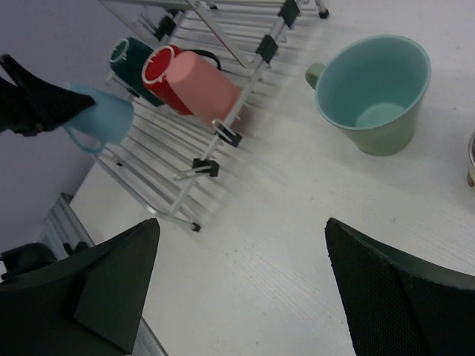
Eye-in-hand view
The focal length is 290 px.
(1) If I'm looking through this camera, how far away is the light blue mug at [369, 89]? Answer in a sentence.
Solution: Along the camera's viewing axis, the light blue mug at [369, 89] is 0.349 metres out.
(2) What's the overall length of the pink cup at [208, 93]? Answer in a sentence.
Solution: The longest measurement of the pink cup at [208, 93] is around 0.102 metres.
(3) The dark green mug at [129, 53] and the pink cup at [208, 93]: which of them is farther from the lens? Answer in a sentence.
Solution: Between the dark green mug at [129, 53] and the pink cup at [208, 93], the more distant from the lens is the dark green mug.
